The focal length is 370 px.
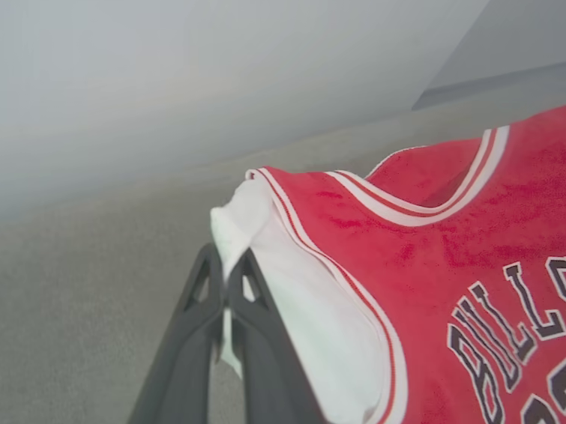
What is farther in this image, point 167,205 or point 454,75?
point 454,75

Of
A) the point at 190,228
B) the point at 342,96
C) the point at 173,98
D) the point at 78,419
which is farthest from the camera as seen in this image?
the point at 342,96

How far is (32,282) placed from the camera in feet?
0.895

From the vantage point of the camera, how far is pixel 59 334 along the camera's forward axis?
25.9cm

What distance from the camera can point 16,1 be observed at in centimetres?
26.1

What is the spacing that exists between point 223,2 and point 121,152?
0.224 metres

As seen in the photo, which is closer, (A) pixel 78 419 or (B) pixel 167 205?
(A) pixel 78 419

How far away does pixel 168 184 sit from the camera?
0.344m

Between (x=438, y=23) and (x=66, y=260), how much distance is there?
1.727 feet

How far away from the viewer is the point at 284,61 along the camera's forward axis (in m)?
0.447

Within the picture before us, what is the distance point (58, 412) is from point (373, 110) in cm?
58.0

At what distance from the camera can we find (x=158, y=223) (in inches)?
12.68

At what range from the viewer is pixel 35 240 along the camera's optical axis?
11.40 inches

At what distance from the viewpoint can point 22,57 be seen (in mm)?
300

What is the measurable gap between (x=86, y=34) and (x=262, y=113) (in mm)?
256

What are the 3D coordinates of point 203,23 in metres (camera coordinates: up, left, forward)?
(0.190, 0.079, 0.354)

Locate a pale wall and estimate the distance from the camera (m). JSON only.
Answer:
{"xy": [52, 46], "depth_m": 0.305}

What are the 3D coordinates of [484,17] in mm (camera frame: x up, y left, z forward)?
(270, -278, 531)
